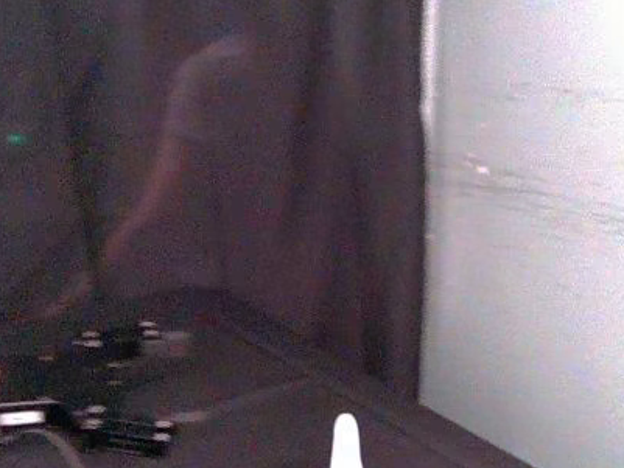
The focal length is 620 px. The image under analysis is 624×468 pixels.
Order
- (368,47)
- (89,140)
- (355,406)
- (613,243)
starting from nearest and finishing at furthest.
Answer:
(355,406)
(613,243)
(89,140)
(368,47)

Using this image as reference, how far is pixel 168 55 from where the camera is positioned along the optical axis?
81.3 centimetres

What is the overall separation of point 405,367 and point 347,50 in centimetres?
49.2

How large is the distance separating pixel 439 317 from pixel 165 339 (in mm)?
602

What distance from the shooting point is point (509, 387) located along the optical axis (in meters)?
0.874

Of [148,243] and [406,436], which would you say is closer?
[406,436]

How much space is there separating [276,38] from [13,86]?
34.2 centimetres

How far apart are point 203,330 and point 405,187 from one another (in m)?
0.363

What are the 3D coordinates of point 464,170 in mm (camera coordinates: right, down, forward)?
(217, -90, 884)

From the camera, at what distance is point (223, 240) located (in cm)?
91.5

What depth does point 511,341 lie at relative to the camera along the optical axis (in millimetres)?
859

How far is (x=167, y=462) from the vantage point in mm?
502

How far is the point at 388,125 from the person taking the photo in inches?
35.33

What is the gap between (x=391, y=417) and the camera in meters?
0.561

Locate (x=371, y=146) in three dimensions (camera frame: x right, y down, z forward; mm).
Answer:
(86, -126, 908)

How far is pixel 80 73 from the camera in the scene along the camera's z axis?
77.1cm

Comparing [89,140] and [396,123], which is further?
[396,123]

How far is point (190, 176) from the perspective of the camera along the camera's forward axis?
873 millimetres

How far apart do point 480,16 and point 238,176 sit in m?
0.392

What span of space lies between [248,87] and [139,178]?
19.5cm

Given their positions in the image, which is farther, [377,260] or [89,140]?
[377,260]

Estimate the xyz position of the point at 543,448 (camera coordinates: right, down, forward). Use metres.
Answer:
(0.325, 0.302, 0.843)

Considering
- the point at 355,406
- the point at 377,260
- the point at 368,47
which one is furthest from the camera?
the point at 377,260
